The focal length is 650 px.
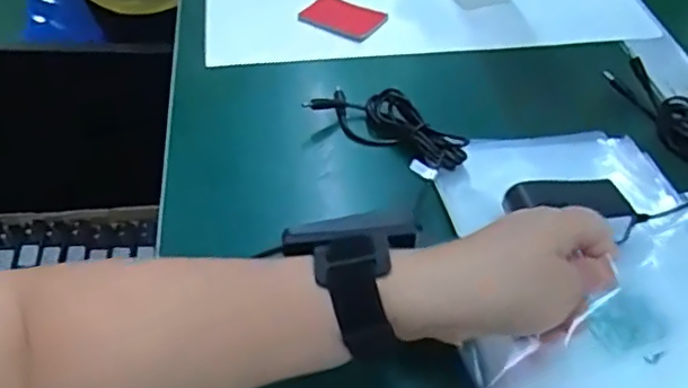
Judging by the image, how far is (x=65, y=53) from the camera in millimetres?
719

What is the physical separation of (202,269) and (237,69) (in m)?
0.29

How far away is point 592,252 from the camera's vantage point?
1.103ft

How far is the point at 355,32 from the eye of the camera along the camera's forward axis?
2.008 feet

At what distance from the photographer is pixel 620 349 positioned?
35.9 cm

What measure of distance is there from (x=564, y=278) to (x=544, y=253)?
16mm

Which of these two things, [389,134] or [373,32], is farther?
[373,32]

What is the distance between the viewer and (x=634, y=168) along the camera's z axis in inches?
18.14

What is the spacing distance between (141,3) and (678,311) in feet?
2.48

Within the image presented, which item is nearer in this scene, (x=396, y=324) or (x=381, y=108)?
(x=396, y=324)

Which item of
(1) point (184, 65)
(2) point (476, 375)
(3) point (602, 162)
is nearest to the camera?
(2) point (476, 375)

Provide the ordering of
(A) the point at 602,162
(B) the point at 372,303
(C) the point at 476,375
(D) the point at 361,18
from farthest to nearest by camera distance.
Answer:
(D) the point at 361,18
(A) the point at 602,162
(C) the point at 476,375
(B) the point at 372,303

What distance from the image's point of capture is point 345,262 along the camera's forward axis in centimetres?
29.8

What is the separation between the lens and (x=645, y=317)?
0.37m

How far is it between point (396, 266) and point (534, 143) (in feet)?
0.82

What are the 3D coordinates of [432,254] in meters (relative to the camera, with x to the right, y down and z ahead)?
(0.041, 0.028, 0.302)

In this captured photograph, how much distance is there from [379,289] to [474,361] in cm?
7.0

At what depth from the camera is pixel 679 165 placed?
50.6cm

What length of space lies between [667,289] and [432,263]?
17.1 centimetres

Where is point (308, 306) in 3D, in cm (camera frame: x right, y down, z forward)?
(-1.6, 5.1, 29.4)

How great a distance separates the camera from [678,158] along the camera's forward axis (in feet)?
1.66

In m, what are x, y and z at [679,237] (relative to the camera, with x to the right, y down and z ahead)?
(0.208, 0.027, 0.406)

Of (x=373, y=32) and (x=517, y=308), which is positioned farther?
(x=373, y=32)
